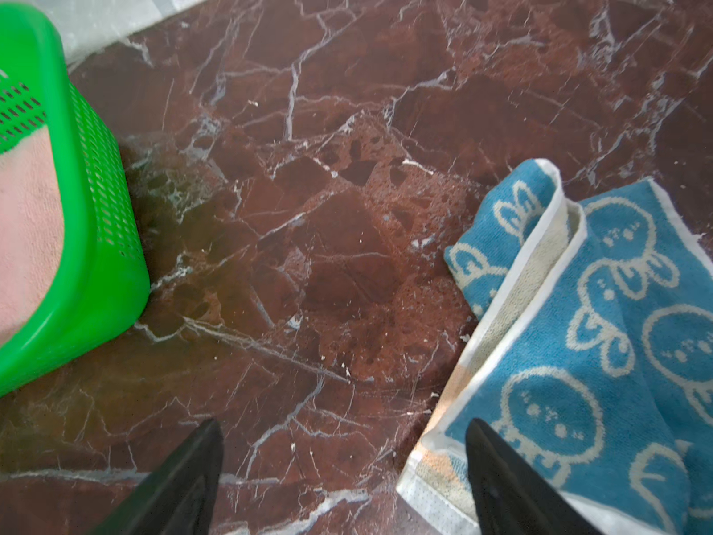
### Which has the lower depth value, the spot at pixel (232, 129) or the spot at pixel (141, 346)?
spot at pixel (141, 346)

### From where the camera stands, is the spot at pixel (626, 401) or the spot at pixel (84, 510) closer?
spot at pixel (626, 401)

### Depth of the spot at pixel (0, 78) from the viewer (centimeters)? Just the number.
23.3

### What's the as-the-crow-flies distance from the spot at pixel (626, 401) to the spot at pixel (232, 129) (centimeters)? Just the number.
34.6

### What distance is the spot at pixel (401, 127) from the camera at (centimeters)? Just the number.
26.2

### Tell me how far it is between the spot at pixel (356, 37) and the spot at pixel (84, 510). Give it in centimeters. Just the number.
42.8

